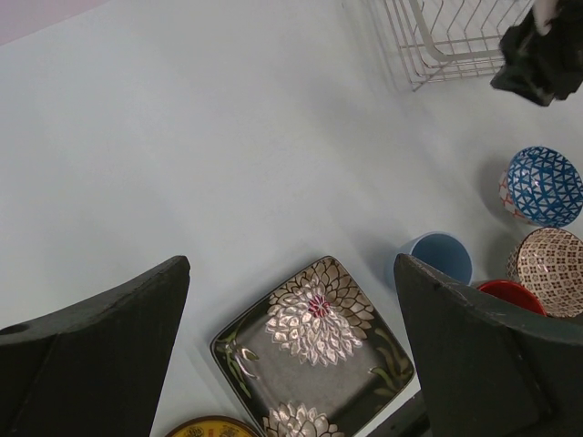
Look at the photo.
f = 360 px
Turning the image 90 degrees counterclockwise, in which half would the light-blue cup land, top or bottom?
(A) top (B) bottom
(A)
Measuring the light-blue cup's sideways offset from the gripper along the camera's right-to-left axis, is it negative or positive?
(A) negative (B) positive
(A)
